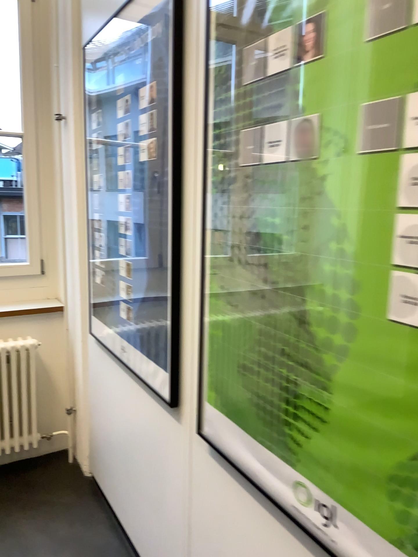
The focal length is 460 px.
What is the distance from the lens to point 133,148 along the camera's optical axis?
1600 mm

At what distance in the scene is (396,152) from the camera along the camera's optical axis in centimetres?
68

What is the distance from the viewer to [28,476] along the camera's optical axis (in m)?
2.47

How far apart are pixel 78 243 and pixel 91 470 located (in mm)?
1232

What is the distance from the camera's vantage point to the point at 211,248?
1.14 meters

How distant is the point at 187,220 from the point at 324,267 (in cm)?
57

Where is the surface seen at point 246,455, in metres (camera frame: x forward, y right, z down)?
(1.07, 0.09, 0.42)

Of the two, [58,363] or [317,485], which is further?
[58,363]

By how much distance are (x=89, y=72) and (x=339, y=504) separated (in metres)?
1.81

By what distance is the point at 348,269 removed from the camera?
0.77 metres

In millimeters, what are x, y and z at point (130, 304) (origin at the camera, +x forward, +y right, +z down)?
(1682, -281, 117)

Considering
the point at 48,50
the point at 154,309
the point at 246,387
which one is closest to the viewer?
the point at 246,387

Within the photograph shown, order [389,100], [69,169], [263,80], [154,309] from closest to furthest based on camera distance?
[389,100] → [263,80] → [154,309] → [69,169]

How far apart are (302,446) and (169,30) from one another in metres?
1.16

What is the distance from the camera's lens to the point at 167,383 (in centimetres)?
149

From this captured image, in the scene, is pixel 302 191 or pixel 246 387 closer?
pixel 302 191

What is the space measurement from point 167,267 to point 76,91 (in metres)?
1.16

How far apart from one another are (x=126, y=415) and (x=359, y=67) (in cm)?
158

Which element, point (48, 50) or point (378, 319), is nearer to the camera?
point (378, 319)

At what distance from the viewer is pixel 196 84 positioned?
4.00ft

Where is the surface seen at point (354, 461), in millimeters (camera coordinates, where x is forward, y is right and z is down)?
(781, 247, 319)

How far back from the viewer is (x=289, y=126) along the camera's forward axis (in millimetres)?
874

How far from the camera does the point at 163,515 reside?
1632 mm
